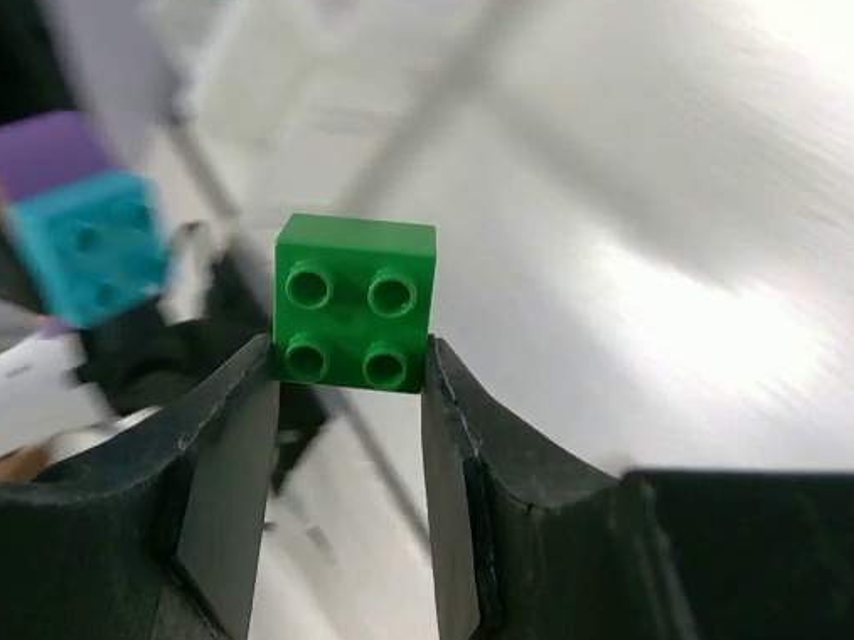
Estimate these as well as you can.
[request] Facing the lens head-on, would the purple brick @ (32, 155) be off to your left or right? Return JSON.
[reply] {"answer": "right"}
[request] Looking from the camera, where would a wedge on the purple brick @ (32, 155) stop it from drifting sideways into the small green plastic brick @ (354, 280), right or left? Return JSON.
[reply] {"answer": "right"}
